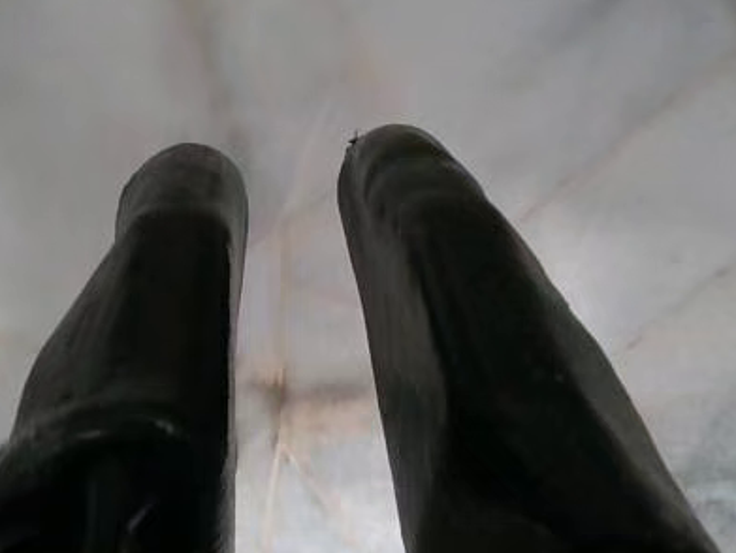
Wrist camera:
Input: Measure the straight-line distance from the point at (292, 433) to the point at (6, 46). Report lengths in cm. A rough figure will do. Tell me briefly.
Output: Approximately 41 cm.
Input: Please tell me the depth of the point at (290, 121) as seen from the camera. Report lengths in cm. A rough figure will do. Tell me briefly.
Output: Approximately 62 cm.
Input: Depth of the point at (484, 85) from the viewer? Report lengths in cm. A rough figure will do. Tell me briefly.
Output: Maybe 64 cm.
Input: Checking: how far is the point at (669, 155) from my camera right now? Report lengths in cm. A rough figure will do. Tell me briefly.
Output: Somewhere near 67 cm.
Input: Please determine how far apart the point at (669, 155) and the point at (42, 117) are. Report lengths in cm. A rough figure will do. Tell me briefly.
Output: Around 53 cm, point to point.
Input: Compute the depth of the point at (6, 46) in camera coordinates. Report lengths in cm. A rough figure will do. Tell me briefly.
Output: About 59 cm from the camera.
